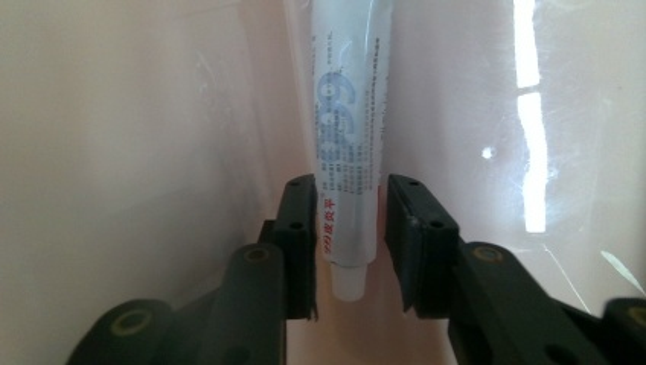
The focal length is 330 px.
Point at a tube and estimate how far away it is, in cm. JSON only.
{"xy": [351, 23], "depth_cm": 8.2}
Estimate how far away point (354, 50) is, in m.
0.08
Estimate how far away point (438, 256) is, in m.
0.07
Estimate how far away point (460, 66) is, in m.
0.12
